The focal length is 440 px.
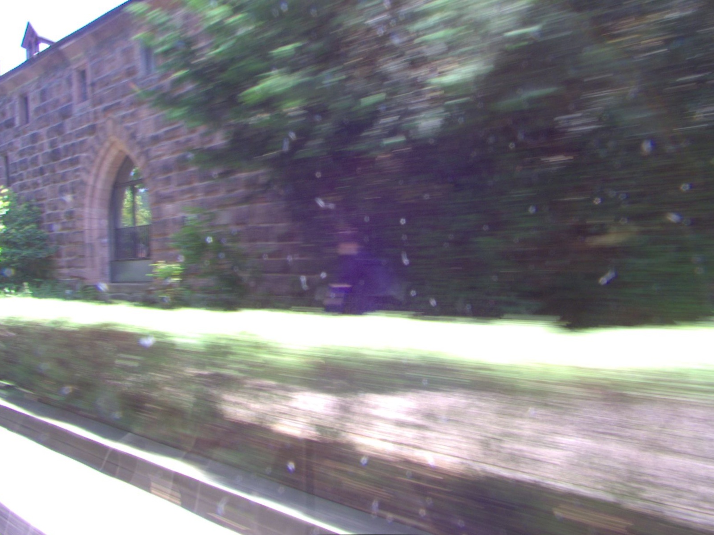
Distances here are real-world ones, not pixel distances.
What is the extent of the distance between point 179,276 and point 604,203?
8550 mm

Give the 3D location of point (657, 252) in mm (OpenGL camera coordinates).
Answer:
(3147, 150, -4507)

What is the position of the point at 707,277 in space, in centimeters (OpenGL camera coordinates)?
(349, -9, -428)

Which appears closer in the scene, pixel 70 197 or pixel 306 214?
pixel 306 214

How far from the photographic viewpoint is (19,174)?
17.9m

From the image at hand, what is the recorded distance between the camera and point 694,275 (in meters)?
4.40

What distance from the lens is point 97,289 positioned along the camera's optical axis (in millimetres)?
15022

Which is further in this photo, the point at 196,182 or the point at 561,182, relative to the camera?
the point at 196,182

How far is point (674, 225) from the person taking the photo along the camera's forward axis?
466 cm

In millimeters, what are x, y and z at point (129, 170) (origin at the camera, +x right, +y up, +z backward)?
(-8358, 3432, -16405)

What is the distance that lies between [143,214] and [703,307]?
17.3 m

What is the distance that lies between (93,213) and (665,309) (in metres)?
16.6

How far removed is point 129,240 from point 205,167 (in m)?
9.65

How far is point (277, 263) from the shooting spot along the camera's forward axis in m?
10.5

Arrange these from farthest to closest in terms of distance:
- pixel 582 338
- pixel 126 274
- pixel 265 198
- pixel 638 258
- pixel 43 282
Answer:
pixel 43 282 > pixel 126 274 > pixel 265 198 > pixel 582 338 > pixel 638 258

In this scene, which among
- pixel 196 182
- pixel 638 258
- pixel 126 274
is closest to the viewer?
pixel 638 258

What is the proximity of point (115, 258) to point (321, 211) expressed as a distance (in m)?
10.8

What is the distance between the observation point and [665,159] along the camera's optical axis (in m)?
4.52

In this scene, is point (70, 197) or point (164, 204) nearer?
point (164, 204)

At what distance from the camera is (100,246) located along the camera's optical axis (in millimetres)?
15407

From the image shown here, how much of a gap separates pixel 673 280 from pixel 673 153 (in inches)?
50.0

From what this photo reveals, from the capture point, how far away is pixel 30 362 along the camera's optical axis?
433cm

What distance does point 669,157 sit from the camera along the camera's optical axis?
4501 millimetres
